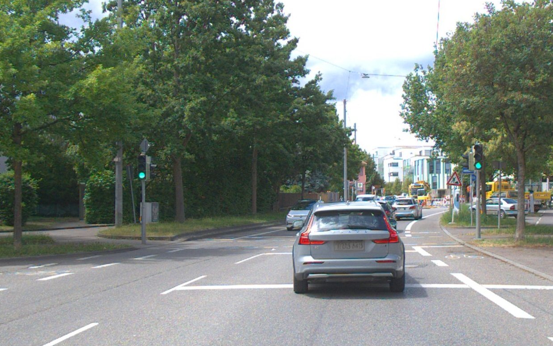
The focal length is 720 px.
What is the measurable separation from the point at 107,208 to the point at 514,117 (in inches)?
1057

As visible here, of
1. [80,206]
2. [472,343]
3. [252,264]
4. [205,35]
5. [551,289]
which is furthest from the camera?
[80,206]

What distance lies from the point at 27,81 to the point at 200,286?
983cm

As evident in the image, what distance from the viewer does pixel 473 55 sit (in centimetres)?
2081

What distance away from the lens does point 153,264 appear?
19.3m

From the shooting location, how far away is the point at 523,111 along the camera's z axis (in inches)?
808

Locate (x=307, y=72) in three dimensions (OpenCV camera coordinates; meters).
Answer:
(2.04, -6.25, 47.28)

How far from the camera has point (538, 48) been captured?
20.7 meters

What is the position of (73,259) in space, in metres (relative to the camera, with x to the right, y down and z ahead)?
(-6.02, 2.45, 21.94)

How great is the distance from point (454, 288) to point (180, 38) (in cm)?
2820

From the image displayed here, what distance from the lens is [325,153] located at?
186ft

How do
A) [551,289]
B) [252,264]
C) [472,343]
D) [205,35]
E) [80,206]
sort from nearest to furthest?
[472,343], [551,289], [252,264], [205,35], [80,206]

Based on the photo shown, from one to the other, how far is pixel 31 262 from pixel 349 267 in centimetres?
1266

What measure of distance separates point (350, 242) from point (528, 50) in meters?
11.5

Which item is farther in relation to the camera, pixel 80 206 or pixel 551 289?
pixel 80 206

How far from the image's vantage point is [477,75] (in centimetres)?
2086

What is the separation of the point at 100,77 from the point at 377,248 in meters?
12.5

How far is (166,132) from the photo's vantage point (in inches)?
1332

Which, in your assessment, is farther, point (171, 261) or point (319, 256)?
point (171, 261)

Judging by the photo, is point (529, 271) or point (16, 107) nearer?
point (529, 271)

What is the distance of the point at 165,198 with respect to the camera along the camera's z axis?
44886mm

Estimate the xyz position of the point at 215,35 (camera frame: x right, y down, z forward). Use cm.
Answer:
(-262, -565, 3176)

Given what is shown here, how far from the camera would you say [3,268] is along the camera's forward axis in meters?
18.8
